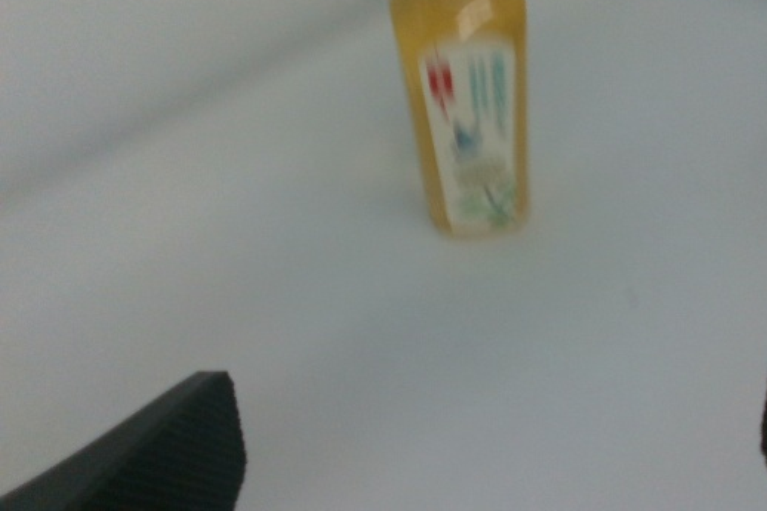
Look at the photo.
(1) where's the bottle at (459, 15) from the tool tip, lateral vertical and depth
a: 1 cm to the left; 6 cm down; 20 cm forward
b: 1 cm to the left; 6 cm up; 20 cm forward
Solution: b
